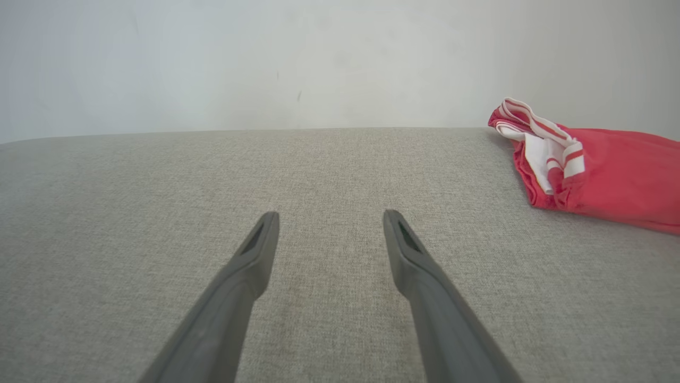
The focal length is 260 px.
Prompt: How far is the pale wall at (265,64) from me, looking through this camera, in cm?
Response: It's about 42.8 centimetres away.

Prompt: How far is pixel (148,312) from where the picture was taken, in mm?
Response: The depth is 129 millimetres.

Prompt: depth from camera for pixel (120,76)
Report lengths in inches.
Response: 18.2 inches or so.

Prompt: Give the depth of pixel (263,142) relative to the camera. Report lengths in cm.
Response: Close to 28.6 centimetres.

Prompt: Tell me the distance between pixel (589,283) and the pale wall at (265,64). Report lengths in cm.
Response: That's roughly 48.2 centimetres.

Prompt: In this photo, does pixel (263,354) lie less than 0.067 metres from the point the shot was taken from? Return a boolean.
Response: False

